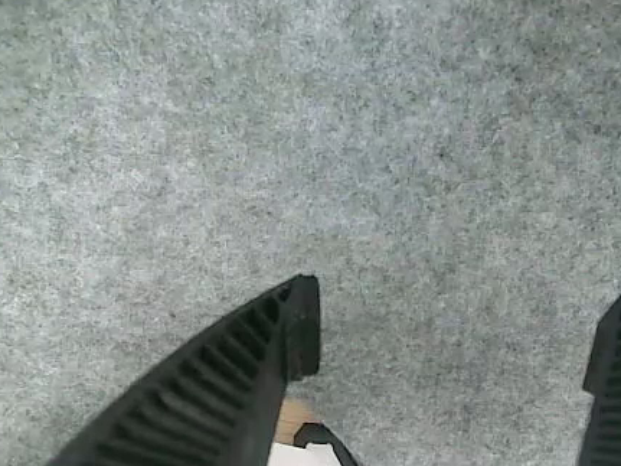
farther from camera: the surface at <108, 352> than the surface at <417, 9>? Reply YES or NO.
YES
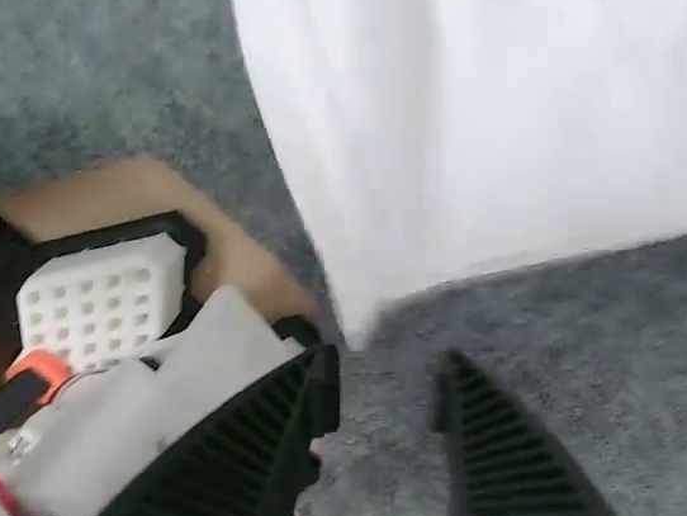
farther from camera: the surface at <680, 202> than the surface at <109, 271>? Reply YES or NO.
NO
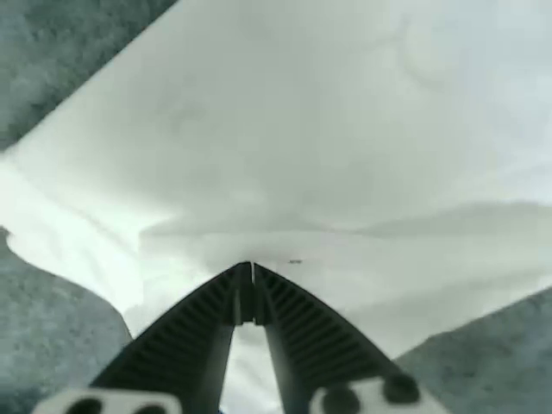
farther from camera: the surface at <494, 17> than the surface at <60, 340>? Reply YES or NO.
NO
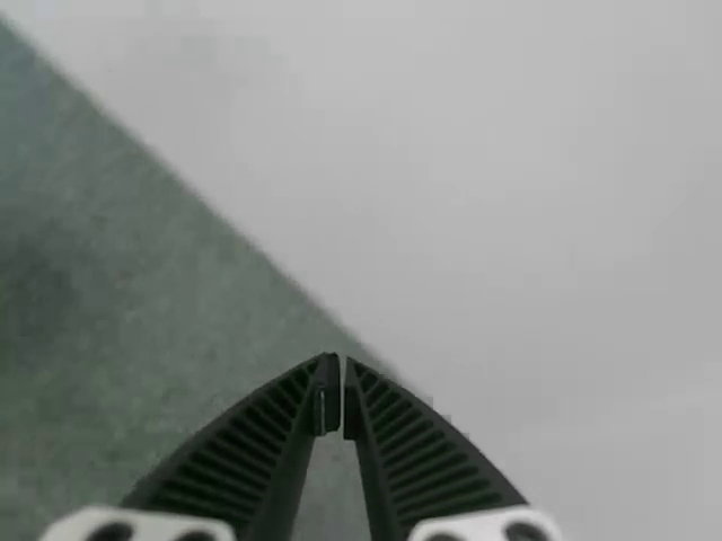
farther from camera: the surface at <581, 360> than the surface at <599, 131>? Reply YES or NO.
YES
